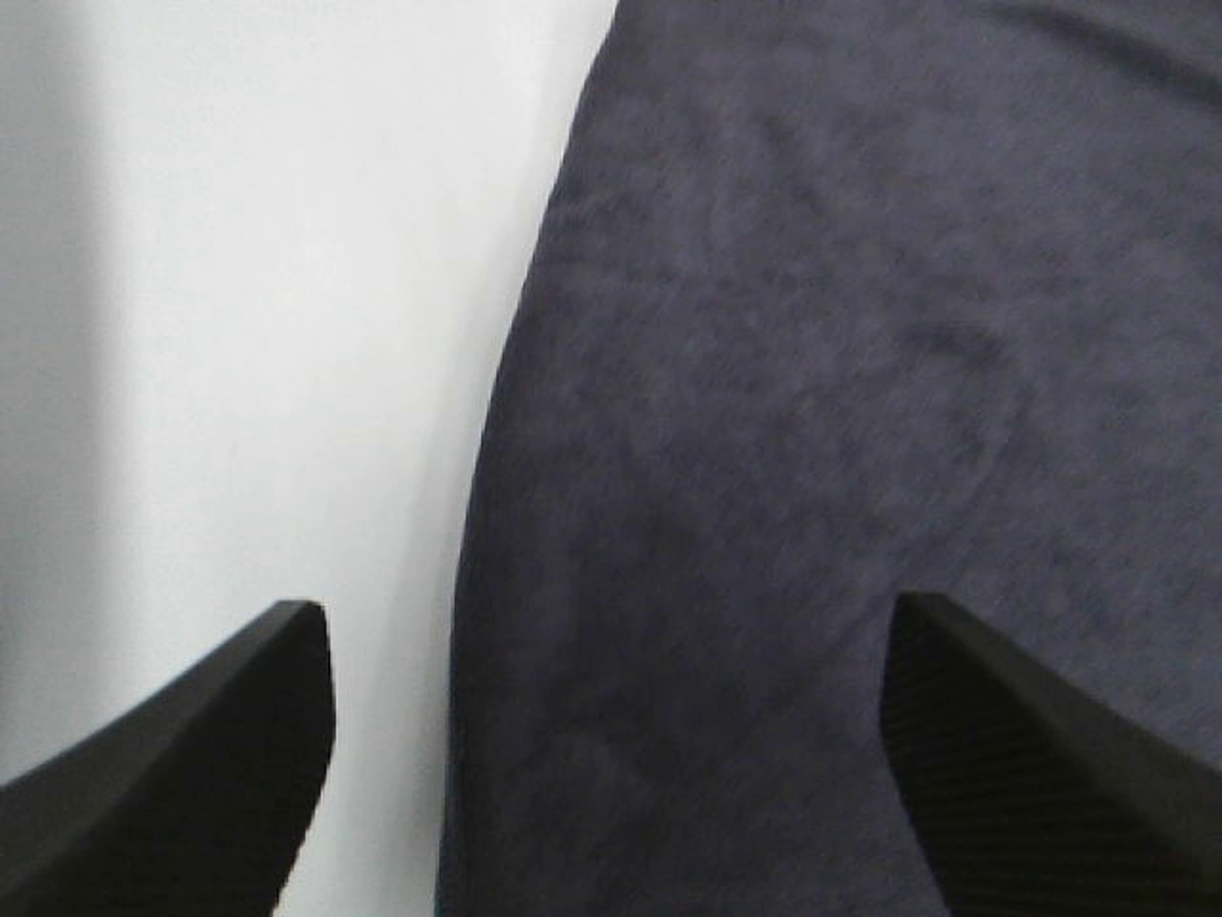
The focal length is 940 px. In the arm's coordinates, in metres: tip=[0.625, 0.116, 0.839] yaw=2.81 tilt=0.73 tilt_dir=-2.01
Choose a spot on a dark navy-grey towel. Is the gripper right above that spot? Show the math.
Dark navy-grey towel: at (867, 333)
Going straight down, the gripper lands at: (547, 716)
Error right in the picture ≈ 0.096 m
Error up in the picture ≈ 0.114 m
Picture right, in the arm's axes = (cos(yaw), sin(yaw)) = (cos(2.81), sin(2.81)) = (-0.946, 0.326)
Picture up, in the arm's axes = (-sin(yaw), cos(yaw)) = (-0.326, -0.946)
Move = error right × picture right + error up × picture up = 0.096 × (-0.946, 0.326) + 0.114 × (-0.326, -0.946) = (-0.128, -0.077) m
Target = tip + move = (0.625, 0.116) + (-0.128, -0.077) = (0.497, 0.039) m
Distance to move = √((-0.128)² + (-0.077)²) = 0.149 m
Lined up (within 0.02 m)? 0.149 ≥ 0.02, so no
